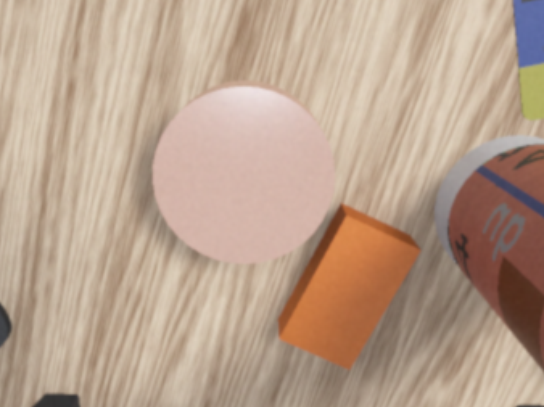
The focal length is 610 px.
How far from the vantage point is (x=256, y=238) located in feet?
0.606

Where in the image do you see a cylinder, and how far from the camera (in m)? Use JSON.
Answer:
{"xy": [243, 172], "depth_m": 0.179}

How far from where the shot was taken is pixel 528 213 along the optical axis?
14.7 cm

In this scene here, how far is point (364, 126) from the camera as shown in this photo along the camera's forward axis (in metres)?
0.196

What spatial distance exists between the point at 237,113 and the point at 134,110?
40 millimetres

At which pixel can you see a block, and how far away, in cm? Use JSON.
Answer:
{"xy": [346, 287], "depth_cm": 19.6}

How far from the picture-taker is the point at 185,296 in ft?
0.695

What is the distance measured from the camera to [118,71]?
0.621 feet

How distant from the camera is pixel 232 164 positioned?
178mm

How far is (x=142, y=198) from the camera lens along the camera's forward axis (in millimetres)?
201

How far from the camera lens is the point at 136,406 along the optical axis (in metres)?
0.224

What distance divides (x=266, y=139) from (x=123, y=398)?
0.379 ft

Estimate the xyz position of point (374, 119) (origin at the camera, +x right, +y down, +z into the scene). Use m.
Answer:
(0.032, -0.027, 0.196)

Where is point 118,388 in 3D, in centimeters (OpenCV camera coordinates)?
(-5.7, 6.8, 22.2)
